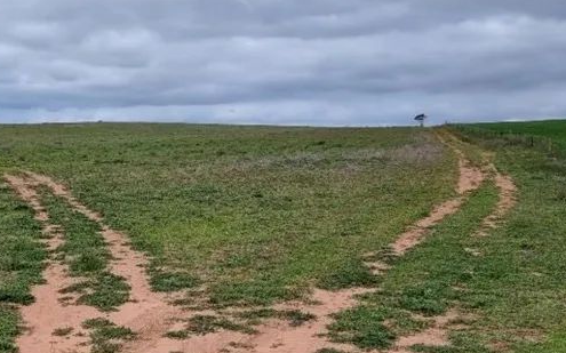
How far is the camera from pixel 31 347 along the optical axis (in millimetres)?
11453

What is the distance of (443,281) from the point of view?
15861 millimetres

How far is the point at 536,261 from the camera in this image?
58.9 ft

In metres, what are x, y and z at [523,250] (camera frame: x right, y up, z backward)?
(5.71, -1.77, -19.28)

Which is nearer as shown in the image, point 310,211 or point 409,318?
point 409,318

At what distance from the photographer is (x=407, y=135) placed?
70.6 m

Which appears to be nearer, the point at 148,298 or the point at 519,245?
the point at 148,298

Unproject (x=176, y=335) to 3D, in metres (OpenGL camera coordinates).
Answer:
(-1.61, -2.40, -12.09)

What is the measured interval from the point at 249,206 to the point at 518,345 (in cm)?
1600

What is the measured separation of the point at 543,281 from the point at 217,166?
27.1 m

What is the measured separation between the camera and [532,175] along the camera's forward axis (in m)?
36.4

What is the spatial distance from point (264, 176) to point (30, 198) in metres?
11.3

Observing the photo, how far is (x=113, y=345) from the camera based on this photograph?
11449mm

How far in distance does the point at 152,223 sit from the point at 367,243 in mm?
6500

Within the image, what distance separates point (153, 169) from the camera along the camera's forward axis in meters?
39.7

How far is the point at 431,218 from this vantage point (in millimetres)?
24470

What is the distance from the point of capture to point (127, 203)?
2683cm

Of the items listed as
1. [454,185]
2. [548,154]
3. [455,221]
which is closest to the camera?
[455,221]

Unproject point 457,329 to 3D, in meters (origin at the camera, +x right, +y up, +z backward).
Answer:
(2.71, -2.38, -12.54)

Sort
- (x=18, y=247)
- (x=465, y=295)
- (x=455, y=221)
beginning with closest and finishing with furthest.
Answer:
1. (x=465, y=295)
2. (x=18, y=247)
3. (x=455, y=221)

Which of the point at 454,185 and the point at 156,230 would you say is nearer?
the point at 156,230

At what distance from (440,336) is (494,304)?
2.32 m

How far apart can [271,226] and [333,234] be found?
2035 millimetres
